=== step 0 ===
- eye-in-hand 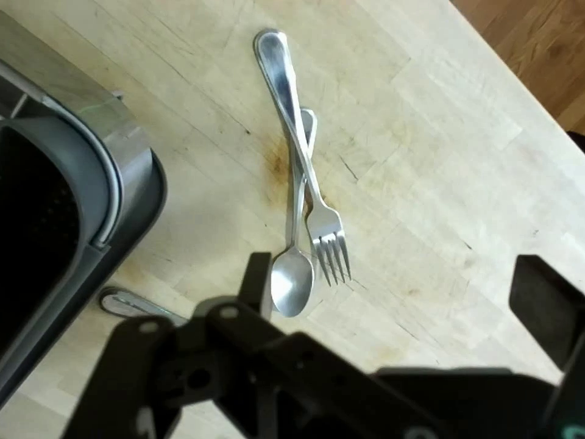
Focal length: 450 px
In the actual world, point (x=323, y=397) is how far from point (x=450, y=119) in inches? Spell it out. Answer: Twelve inches
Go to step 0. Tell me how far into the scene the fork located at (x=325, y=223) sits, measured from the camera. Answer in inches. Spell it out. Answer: Fourteen inches
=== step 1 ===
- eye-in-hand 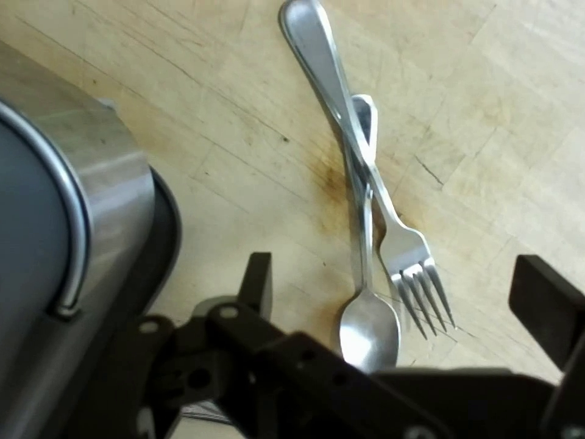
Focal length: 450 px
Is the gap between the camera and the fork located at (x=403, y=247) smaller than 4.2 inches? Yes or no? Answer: No
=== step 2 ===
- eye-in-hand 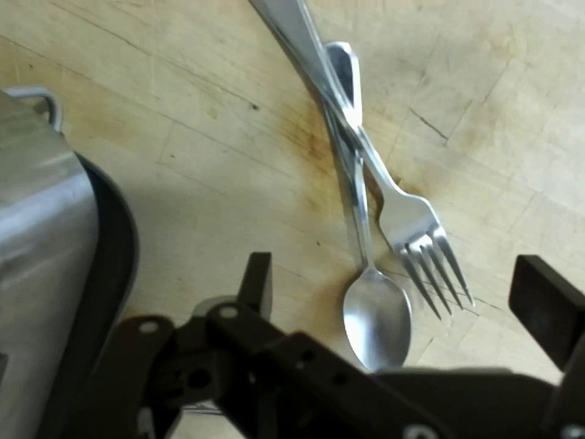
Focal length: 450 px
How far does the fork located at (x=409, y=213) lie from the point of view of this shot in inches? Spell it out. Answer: Nine inches
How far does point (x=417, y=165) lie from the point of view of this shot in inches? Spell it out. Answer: Eight inches
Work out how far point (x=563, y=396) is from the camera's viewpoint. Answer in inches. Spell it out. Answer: Three inches
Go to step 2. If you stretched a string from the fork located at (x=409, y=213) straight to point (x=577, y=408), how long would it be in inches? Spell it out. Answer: Six inches
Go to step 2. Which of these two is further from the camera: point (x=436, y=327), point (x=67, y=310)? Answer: Point (x=436, y=327)
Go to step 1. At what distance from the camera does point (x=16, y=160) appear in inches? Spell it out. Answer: Five inches
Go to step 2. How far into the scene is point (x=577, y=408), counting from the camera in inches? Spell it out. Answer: Three inches
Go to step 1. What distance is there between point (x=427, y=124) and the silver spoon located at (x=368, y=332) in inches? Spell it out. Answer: Five inches
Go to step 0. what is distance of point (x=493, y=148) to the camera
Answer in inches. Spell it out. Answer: Fourteen inches
